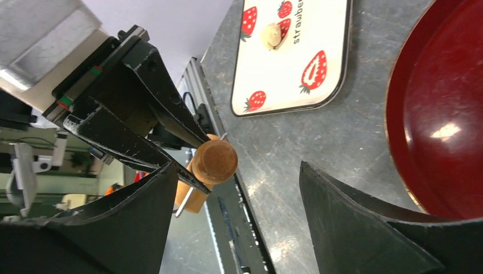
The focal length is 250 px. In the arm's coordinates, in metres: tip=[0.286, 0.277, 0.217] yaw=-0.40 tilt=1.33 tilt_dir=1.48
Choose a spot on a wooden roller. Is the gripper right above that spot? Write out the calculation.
Wooden roller: pixel (213, 164)
Spot straight below the gripper: (387, 187)
Offset right in the picture ≈ -0.009 m
Offset up in the picture ≈ 0.001 m
Picture right, in the arm's axes = (cos(yaw), sin(yaw)) = (cos(-0.40), sin(-0.40)) = (0.921, -0.389)
Picture up, in the arm's axes = (-sin(yaw), cos(yaw)) = (0.389, 0.921)
Move = offset right * picture right + offset up * picture up = -0.009 * (0.921, -0.389) + 0.001 * (0.389, 0.921) = (-0.008, 0.004) m
Target = tip + move = (0.286, 0.277) + (-0.008, 0.004) = (0.278, 0.281) m
Distance to move = sqrt((-0.008)^2 + 0.004^2) = 0.009 m
Lined up (within 0.02 m)? 0.009 < 0.02, so yes
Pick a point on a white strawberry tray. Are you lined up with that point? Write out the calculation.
White strawberry tray: pixel (289, 77)
Spot straight below the gripper: (387, 187)
Offset right in the picture ≈ -0.123 m
Offset up in the picture ≈ 0.194 m
Picture right, in the arm's axes = (cos(yaw), sin(yaw)) = (cos(-0.40), sin(-0.40)) = (0.921, -0.389)
Picture up, in the arm's axes = (-sin(yaw), cos(yaw)) = (0.389, 0.921)
Move = offset right * picture right + offset up * picture up = -0.123 * (0.921, -0.389) + 0.194 * (0.389, 0.921) = (-0.038, 0.227) m
Target = tip + move = (0.286, 0.277) + (-0.038, 0.227) = (0.248, 0.504) m
Distance to move = sqrt((-0.038)^2 + 0.227^2) = 0.230 m
Lined up (within 0.02 m)? 0.230 >= 0.02, so no
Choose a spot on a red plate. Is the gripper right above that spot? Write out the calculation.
Red plate: pixel (435, 92)
Spot straight below the gripper: (387, 187)
Offset right in the picture ≈ 0.063 m
Offset up in the picture ≈ 0.089 m
Picture right, in the arm's axes = (cos(yaw), sin(yaw)) = (cos(-0.40), sin(-0.40)) = (0.921, -0.389)
Picture up, in the arm's axes = (-sin(yaw), cos(yaw)) = (0.389, 0.921)
Move = offset right * picture right + offset up * picture up = 0.063 * (0.921, -0.389) + 0.089 * (0.389, 0.921) = (0.093, 0.057) m
Target = tip + move = (0.286, 0.277) + (0.093, 0.057) = (0.379, 0.334) m
Distance to move = sqrt(0.093^2 + 0.057^2) = 0.109 m
Lined up (within 0.02 m)? 0.109 >= 0.02, so no
